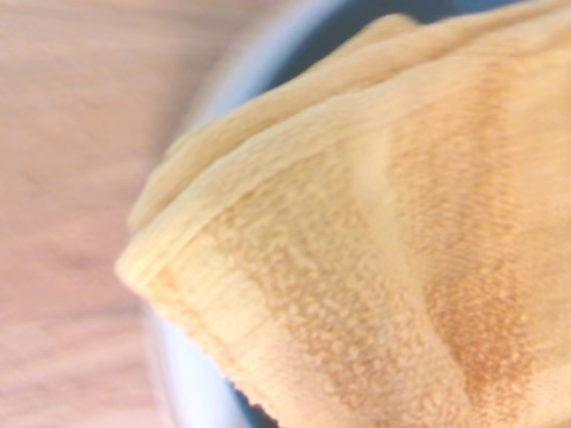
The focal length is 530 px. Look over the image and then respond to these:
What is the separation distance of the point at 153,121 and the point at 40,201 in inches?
1.95

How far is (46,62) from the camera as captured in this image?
0.196 m

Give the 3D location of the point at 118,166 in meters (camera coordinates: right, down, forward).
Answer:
(-0.063, -0.018, 0.194)

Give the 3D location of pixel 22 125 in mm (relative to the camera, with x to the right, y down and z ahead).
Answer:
(-97, -33, 194)

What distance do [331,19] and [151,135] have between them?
77 mm

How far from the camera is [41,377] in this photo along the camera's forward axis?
0.630 ft

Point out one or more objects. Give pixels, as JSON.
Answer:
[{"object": "dark plate", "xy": [419, 8]}, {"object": "cloth", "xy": [375, 268]}]

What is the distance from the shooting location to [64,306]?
0.193 meters

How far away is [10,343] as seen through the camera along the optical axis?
19.2 centimetres

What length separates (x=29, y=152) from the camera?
194mm

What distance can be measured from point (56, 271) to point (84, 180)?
34mm

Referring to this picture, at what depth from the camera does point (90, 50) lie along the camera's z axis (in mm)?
196

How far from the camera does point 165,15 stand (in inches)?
7.75

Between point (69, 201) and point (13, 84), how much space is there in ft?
0.155

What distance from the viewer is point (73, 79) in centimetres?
19.6
